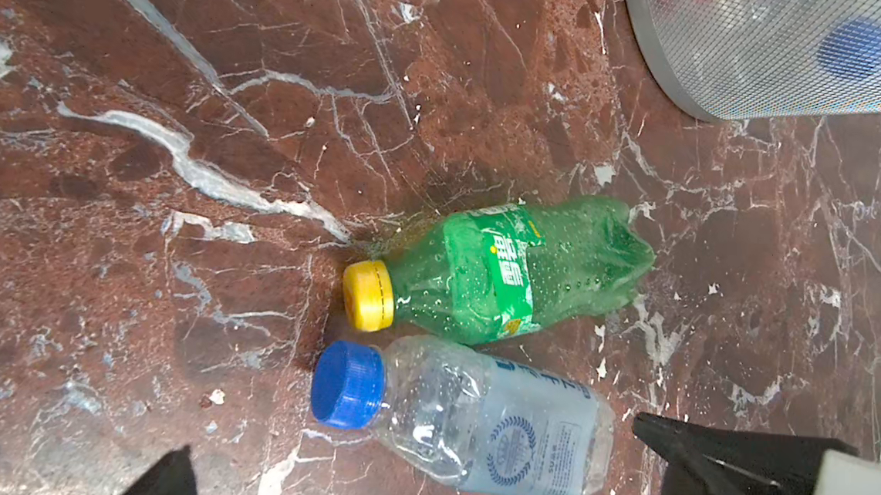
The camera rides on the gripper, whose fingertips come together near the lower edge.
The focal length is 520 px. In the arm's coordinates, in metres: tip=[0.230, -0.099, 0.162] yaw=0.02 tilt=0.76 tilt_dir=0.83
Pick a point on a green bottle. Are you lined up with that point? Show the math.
Green bottle: pixel (504, 270)
Where the gripper would land if it went straight down: (225, 331)
Gap right in the picture: about 0.110 m
Gap up in the picture: about 0.023 m
Picture right, in the arm's axes = (cos(yaw), sin(yaw)) = (cos(0.02), sin(0.02)) = (1.000, 0.020)
Picture up, in the arm's axes = (-sin(yaw), cos(yaw)) = (-0.020, 1.000)
Move = gap right * picture right + gap up * picture up = 0.110 * (1.000, 0.020) + 0.023 * (-0.020, 1.000) = (0.110, 0.025) m
New position = tip + move = (0.230, -0.099) + (0.110, 0.025) = (0.340, -0.074) m
Length of the move = sqrt(0.110^2 + 0.025^2) = 0.113 m
Lined up (within 0.02 m)? 0.113 >= 0.02, so no
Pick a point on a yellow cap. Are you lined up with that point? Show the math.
Yellow cap: pixel (366, 276)
Where the gripper would land if it went straight down: (225, 331)
Gap right in the picture: about 0.053 m
Gap up in the picture: about 0.021 m
Picture right, in the arm's axes = (cos(yaw), sin(yaw)) = (cos(0.02), sin(0.02)) = (1.000, 0.020)
Picture up, in the arm's axes = (-sin(yaw), cos(yaw)) = (-0.020, 1.000)
Move = gap right * picture right + gap up * picture up = 0.053 * (1.000, 0.020) + 0.021 * (-0.020, 1.000) = (0.053, 0.022) m
New position = tip + move = (0.230, -0.099) + (0.053, 0.022) = (0.283, -0.077) m
Length of the move = sqrt(0.053^2 + 0.022^2) = 0.057 m
Lined up (within 0.02 m)? 0.057 >= 0.02, so no
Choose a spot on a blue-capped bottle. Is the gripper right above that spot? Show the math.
Blue-capped bottle: pixel (504, 430)
Where the gripper would land if it went straight down: (225, 331)
Gap right in the picture: about 0.107 m
Gap up in the picture: about -0.044 m
Picture right, in the arm's axes = (cos(yaw), sin(yaw)) = (cos(0.02), sin(0.02)) = (1.000, 0.020)
Picture up, in the arm's axes = (-sin(yaw), cos(yaw)) = (-0.020, 1.000)
Move = gap right * picture right + gap up * picture up = 0.107 * (1.000, 0.020) + (-0.044) * (-0.020, 1.000) = (0.108, -0.042) m
New position = tip + move = (0.230, -0.099) + (0.108, -0.042) = (0.338, -0.141) m
Length of the move = sqrt(0.108^2 + (-0.042)^2) = 0.116 m
Lined up (within 0.02 m)? 0.116 >= 0.02, so no
